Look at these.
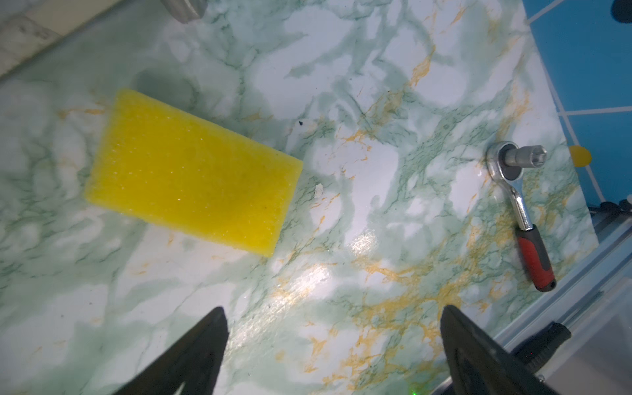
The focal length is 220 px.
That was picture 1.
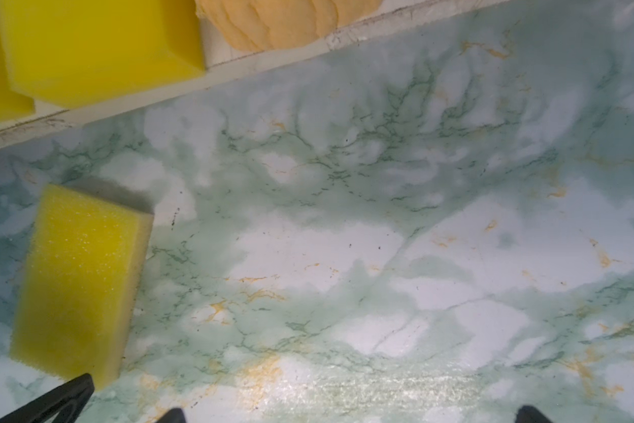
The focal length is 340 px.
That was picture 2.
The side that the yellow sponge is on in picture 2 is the left.
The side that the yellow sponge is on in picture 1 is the left.
